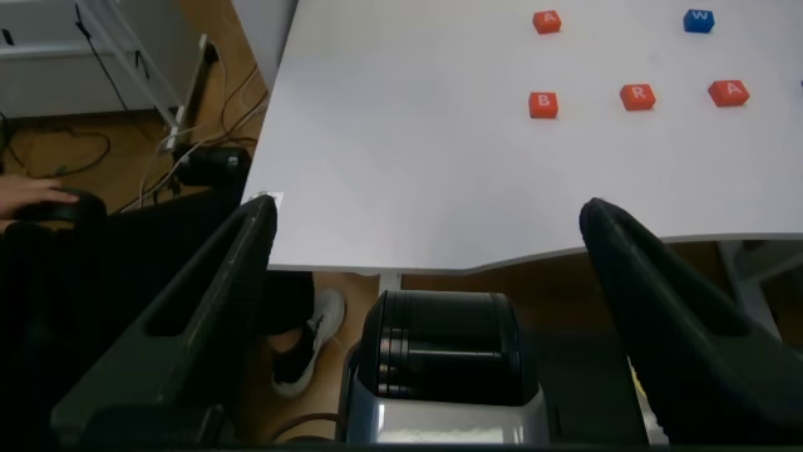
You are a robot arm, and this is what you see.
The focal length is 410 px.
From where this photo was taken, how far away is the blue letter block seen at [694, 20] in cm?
55.3cm
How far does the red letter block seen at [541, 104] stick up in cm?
1.7cm
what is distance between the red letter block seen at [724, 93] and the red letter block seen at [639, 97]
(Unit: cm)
10.3cm
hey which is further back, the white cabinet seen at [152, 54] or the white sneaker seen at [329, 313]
the white cabinet
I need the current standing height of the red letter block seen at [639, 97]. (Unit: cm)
1.8cm
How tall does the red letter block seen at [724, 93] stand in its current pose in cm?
1.8cm
